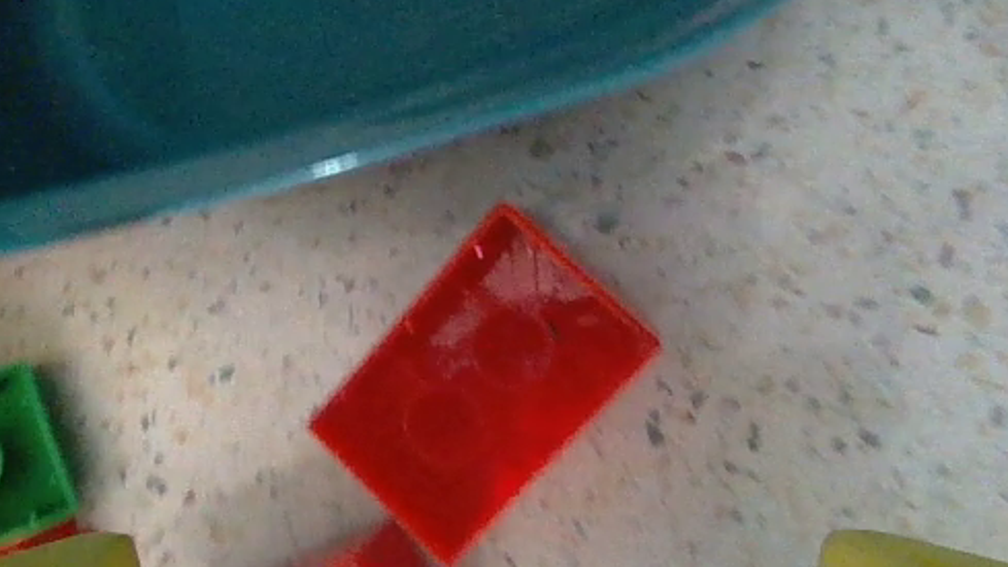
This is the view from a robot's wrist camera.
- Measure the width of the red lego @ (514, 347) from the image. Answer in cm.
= 3.0
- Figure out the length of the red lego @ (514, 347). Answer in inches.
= 1.8
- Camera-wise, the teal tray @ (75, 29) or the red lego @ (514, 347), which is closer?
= red lego
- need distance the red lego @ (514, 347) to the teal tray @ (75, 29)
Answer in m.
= 0.108
